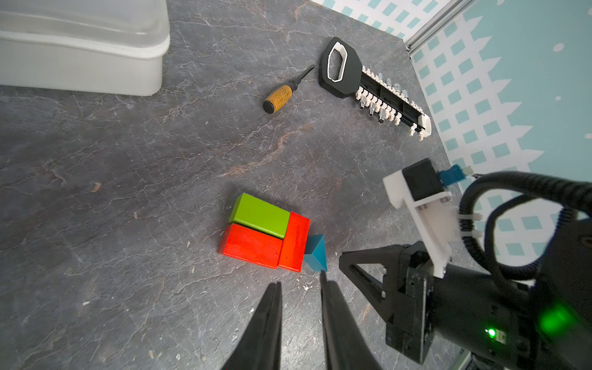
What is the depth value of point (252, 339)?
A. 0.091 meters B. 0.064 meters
B
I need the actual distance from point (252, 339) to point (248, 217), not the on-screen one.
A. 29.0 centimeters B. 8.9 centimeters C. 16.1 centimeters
C
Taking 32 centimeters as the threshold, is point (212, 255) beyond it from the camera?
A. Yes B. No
B
